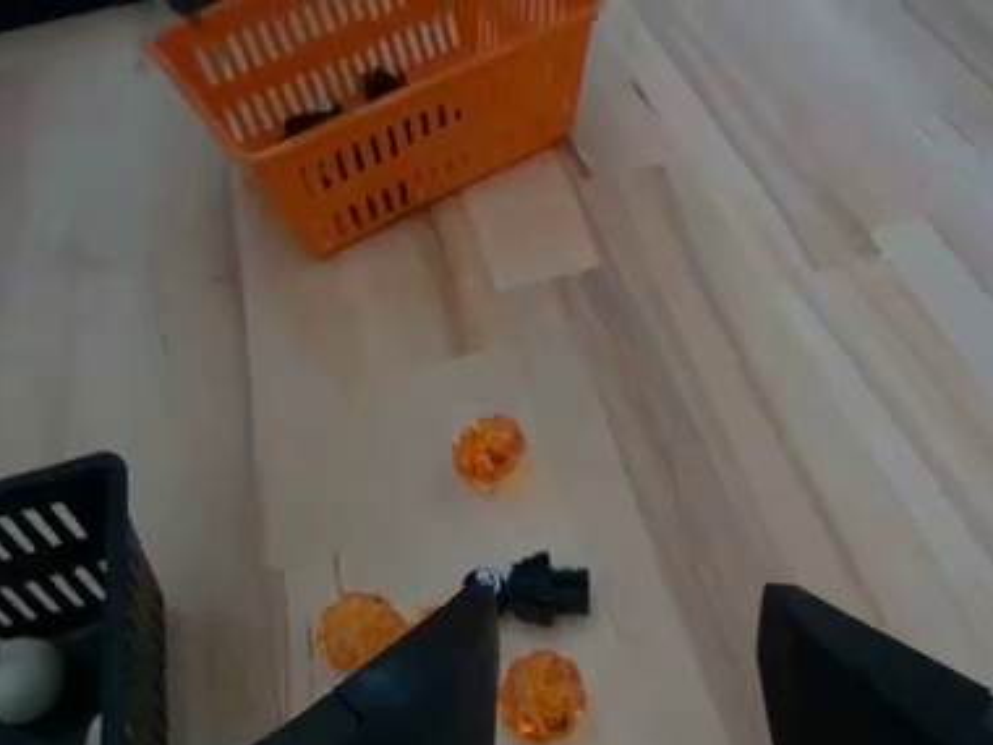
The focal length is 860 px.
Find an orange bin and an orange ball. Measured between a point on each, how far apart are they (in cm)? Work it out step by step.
Orange bin: at (265, 61), depth ≈ 36.0 cm
Orange ball: at (544, 696), depth ≈ 21.6 cm
Offset across the image ≈ 26.1 cm
Depth offset = 36.0 − 21.6 = 14.4 cm
Total distance = √(offset across the image² + depth offset²) = √(26.1² + 14.4²) = 29.8 cm
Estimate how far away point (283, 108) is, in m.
0.374
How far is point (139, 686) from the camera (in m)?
0.197
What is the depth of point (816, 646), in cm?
8.7
